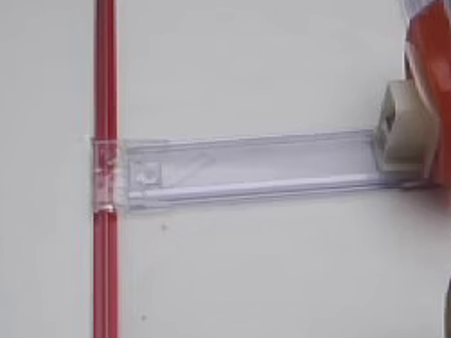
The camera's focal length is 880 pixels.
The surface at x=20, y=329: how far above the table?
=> 0 millimetres
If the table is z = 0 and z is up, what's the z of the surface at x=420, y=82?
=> 51 millimetres
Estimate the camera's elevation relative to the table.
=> 329 millimetres
